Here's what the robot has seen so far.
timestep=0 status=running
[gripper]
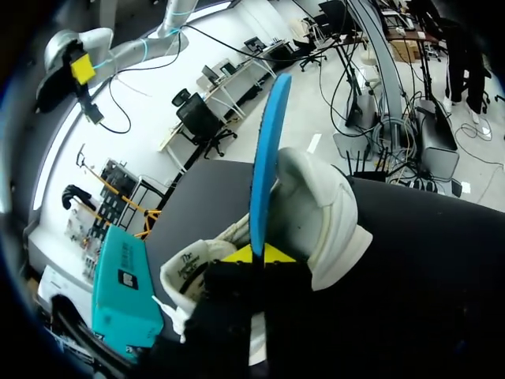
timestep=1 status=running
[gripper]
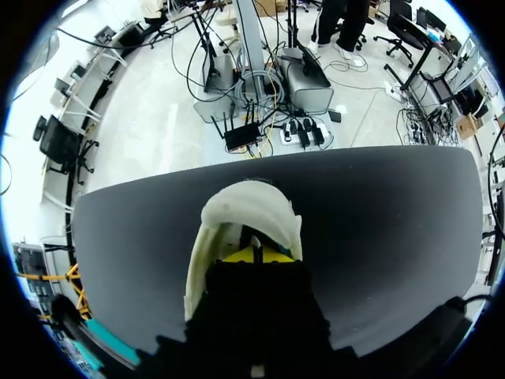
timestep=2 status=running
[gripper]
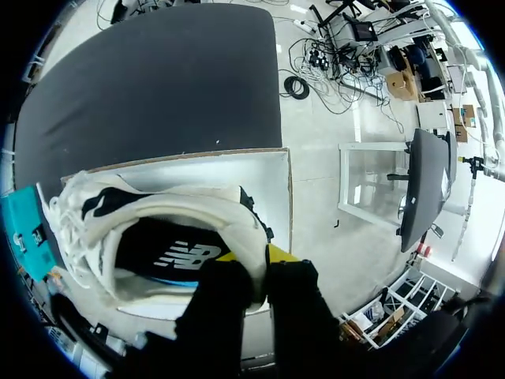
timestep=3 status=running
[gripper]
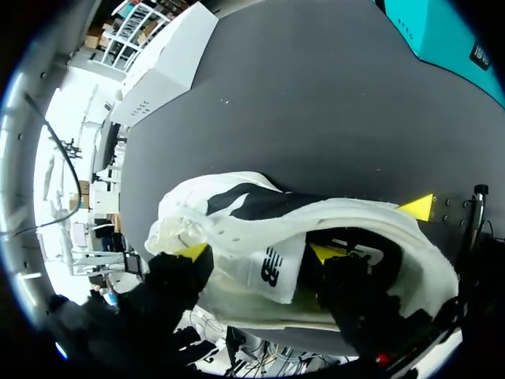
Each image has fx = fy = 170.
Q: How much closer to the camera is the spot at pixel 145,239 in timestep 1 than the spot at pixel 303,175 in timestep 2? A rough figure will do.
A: 3 feet
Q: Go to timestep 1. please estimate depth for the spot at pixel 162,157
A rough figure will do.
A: 4 feet
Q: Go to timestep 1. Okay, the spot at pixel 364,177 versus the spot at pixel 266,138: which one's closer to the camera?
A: the spot at pixel 364,177
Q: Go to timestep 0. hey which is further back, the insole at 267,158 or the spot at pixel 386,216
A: the spot at pixel 386,216
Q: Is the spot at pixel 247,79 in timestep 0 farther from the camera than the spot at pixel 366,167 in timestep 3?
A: yep
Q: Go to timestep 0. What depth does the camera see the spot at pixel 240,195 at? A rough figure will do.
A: 1 foot
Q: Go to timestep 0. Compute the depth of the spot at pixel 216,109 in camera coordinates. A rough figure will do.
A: 10 feet
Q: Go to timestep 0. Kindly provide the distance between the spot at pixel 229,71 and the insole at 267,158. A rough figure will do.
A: 11 feet
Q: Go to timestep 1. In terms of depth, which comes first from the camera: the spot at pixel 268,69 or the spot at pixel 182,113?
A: the spot at pixel 268,69
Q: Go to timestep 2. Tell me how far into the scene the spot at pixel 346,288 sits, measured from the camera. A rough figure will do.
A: 6 feet
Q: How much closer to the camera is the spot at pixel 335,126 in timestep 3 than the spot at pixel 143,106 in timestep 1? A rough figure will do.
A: 4 feet
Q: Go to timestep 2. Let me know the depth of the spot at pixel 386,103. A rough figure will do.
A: 4 feet
